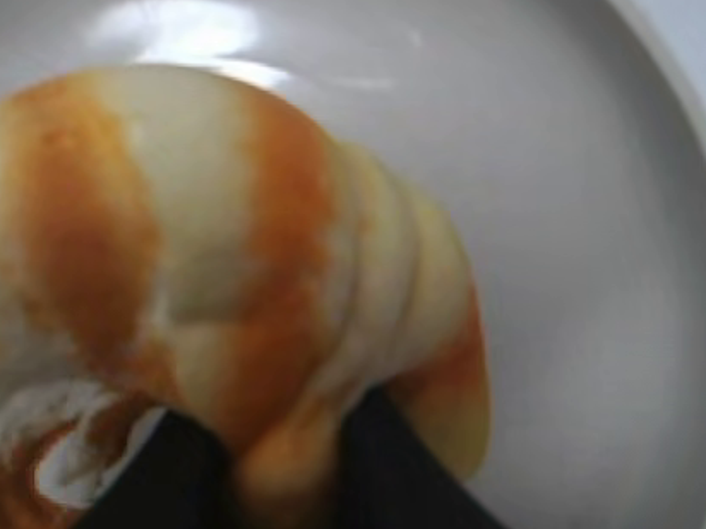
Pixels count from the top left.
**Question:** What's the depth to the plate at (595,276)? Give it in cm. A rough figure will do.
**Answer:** 18 cm.

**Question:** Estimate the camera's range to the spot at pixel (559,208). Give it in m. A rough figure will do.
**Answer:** 0.18 m.

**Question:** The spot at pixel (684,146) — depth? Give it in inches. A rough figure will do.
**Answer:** 7 in.

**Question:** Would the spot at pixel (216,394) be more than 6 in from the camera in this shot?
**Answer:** Nope.

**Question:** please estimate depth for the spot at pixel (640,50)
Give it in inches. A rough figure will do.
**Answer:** 7 in.

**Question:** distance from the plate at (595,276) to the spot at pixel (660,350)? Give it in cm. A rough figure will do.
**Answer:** 2 cm.

